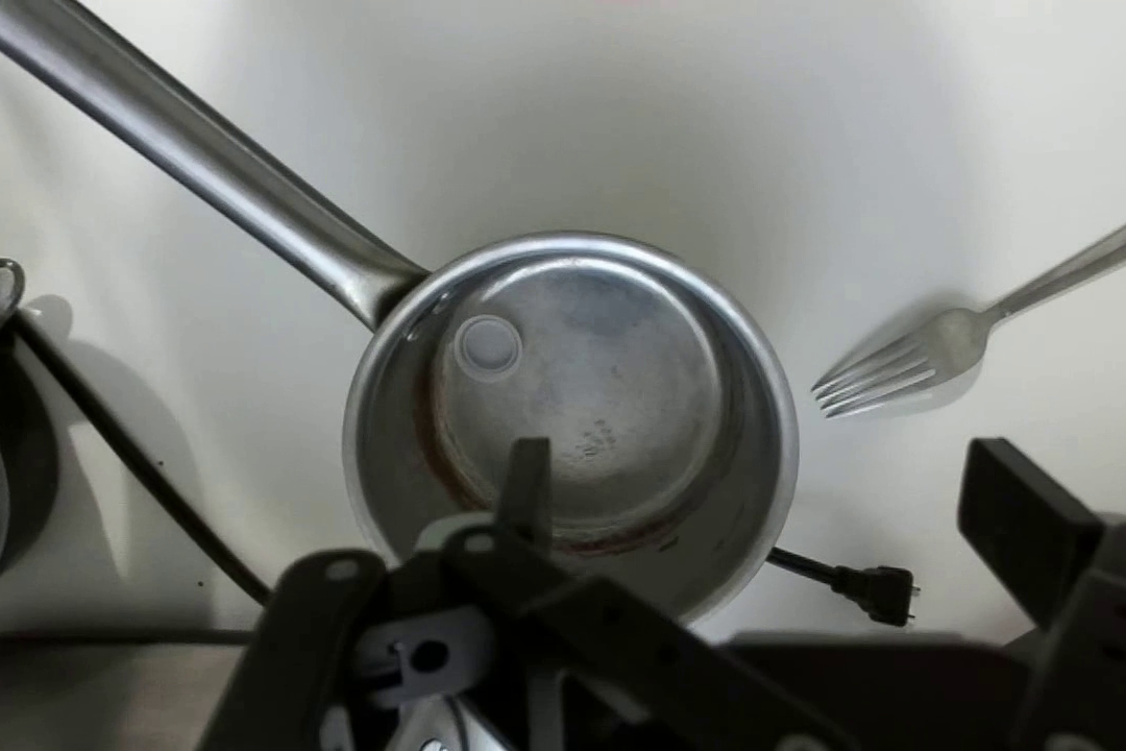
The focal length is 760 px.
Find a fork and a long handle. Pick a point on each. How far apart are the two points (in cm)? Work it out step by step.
Fork: pixel (937, 350), depth ≈ 33.1 cm
Long handle: pixel (48, 32), depth ≈ 19.9 cm
Difference in the image plane ≈ 29.7 cm
Depth difference = 33.1 − 19.9 = 13.2 cm
Straight-line distance = √(difference in the image plane² + depth difference²) = √(29.7² + 13.2²) = 32.5 cm
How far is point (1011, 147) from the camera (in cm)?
31.6
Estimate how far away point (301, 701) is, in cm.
8.4
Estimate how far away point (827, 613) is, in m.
0.38
